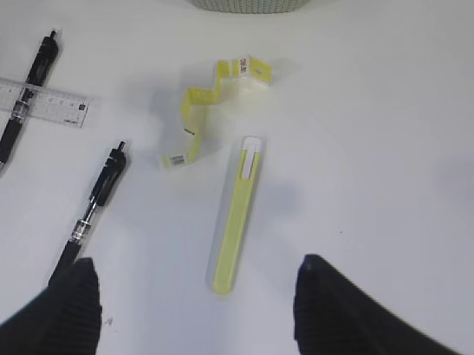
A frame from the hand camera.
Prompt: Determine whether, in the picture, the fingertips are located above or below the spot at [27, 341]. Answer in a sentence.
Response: The fingertips appear above the spot at [27, 341] in the picture.

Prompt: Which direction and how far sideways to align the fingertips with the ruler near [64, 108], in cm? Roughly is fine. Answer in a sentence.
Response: The sideways correction needed to align the end effector with the ruler near [64, 108] is 11 centimetres to the left.

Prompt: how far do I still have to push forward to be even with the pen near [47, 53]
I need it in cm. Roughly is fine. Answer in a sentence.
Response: The approach depth from the fingertips to the pen near [47, 53] is about 31 centimetres.

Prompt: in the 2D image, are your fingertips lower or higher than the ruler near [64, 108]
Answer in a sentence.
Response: In the 2D image, the fingertips appear lower than the ruler near [64, 108].

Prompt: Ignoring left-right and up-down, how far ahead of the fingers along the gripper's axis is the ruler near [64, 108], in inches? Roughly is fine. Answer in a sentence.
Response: The approach depth from the fingertips to the ruler near [64, 108] is about 11 inches.

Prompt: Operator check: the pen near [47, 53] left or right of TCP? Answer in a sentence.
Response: To grasp the pen near [47, 53], the jaws have to slide left.

